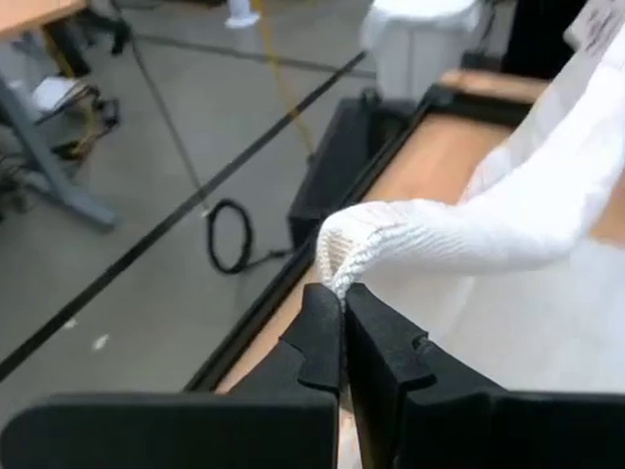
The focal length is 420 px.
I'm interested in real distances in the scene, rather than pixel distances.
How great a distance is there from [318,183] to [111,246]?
1.218 meters

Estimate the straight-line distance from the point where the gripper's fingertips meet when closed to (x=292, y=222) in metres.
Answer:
0.897

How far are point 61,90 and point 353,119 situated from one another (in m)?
2.258

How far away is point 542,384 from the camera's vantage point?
0.395 m

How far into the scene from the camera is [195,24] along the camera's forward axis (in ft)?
12.462

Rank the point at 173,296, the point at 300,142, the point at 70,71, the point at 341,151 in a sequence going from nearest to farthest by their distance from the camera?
the point at 341,151, the point at 173,296, the point at 300,142, the point at 70,71

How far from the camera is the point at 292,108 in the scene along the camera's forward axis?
254.2 centimetres

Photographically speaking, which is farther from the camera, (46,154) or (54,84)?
(54,84)

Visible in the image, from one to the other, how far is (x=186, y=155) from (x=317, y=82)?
1.020m

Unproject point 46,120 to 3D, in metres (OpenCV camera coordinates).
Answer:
(-1.617, -0.691, 2.509)

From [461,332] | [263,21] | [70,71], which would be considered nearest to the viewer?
[461,332]

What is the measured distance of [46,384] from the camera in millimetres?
1409

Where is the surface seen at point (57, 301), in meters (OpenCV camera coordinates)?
(-1.025, 0.270, 1.659)

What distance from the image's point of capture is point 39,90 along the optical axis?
8.698ft

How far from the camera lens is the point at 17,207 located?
6.955 ft

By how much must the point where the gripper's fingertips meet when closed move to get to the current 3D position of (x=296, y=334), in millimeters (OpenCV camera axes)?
(-11, -2, -32)

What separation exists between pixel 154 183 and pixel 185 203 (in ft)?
0.906

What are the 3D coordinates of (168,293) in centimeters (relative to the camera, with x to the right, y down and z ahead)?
(-56.5, 23.3, 163.6)

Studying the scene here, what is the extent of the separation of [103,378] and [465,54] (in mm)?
2003

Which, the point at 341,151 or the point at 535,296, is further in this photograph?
the point at 341,151

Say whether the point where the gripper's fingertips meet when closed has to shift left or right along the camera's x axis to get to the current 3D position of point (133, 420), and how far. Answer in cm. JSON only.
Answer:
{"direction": "left", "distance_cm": 2.2}

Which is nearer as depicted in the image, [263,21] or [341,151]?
[341,151]

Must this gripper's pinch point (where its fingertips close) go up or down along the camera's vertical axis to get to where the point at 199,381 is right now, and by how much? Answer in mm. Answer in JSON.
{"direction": "down", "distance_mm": 127}

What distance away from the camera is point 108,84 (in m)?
3.044

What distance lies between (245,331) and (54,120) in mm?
2806

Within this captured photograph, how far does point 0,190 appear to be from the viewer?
83.98 inches

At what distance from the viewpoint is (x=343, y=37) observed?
128.04 inches
